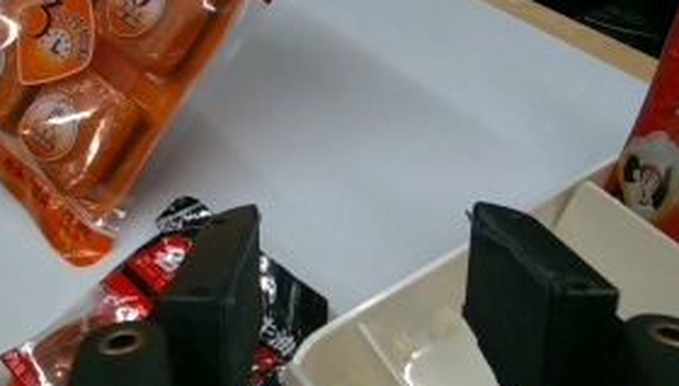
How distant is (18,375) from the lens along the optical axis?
0.21 meters

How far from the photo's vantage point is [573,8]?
185.2 centimetres

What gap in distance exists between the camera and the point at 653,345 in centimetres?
6.5

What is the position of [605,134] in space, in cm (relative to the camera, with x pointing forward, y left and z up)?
(36.3, -17.9, 3.9)

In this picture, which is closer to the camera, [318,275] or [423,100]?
[318,275]

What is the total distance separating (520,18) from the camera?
49.8cm

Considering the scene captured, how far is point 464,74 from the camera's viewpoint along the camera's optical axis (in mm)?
411

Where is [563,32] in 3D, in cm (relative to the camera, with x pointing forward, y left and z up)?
(48.2, -20.1, 14.3)

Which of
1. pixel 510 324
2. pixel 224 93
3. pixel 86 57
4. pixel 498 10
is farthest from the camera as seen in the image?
pixel 498 10

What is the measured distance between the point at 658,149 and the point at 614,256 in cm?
5.0

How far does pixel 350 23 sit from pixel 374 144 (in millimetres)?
160

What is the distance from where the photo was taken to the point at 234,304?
7.5 cm

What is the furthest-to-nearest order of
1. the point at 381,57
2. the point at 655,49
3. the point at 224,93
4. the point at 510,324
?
1. the point at 655,49
2. the point at 381,57
3. the point at 224,93
4. the point at 510,324

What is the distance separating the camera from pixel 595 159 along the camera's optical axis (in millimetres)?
346

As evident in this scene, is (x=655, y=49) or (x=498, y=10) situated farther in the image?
(x=655, y=49)

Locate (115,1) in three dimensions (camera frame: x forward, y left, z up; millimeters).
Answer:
(263, 113, 96)

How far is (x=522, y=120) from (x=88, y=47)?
0.28m

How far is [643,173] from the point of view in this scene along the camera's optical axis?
0.812 feet

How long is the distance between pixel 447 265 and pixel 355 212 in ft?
0.31

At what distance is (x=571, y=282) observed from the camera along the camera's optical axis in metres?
0.07

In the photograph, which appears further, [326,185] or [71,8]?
[326,185]

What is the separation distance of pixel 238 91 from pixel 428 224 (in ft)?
0.57
